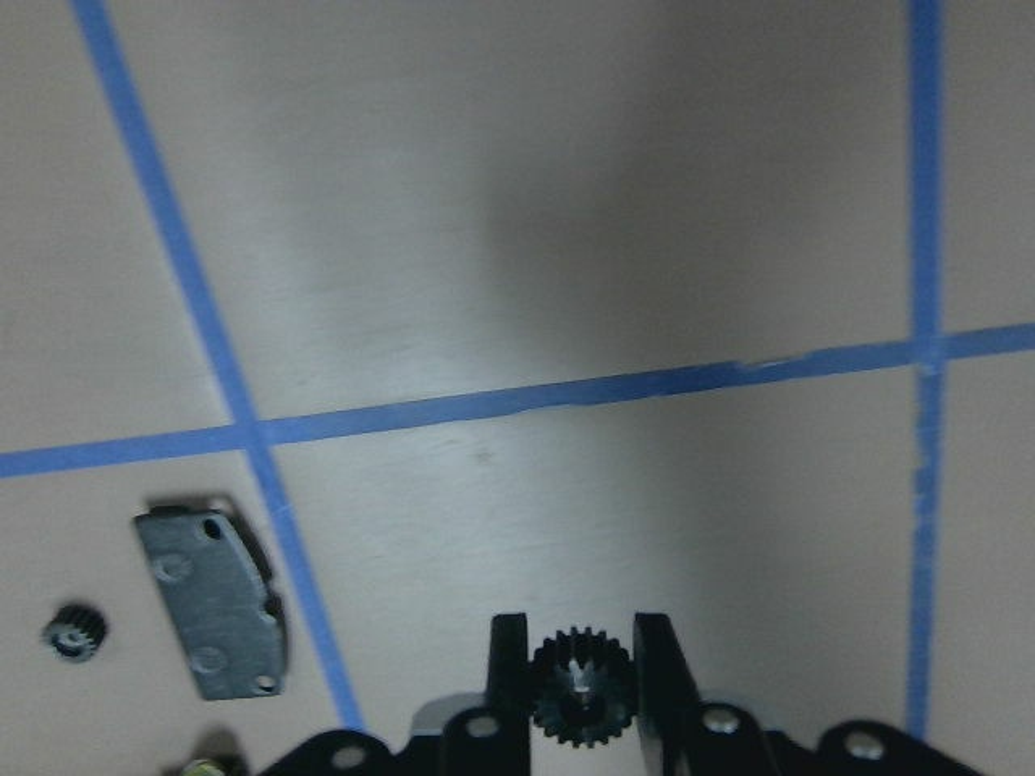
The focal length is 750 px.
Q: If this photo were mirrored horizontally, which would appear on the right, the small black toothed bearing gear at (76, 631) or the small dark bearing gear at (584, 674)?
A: the small black toothed bearing gear
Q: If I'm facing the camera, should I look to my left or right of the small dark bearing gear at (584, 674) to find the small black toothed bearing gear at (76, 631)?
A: right
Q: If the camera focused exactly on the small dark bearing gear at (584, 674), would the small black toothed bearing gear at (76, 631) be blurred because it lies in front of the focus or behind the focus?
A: behind the focus
